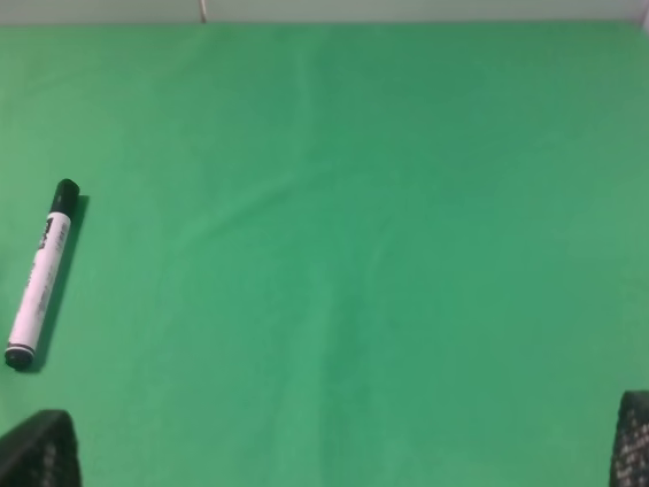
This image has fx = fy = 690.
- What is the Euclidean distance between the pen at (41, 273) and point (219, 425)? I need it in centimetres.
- 15.5 cm
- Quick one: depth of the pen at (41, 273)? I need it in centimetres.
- 43.6 cm
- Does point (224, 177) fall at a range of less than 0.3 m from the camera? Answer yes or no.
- no
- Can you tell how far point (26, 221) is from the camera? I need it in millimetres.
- 486 mm
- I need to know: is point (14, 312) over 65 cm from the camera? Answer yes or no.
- no
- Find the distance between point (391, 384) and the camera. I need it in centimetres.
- 39.8 cm
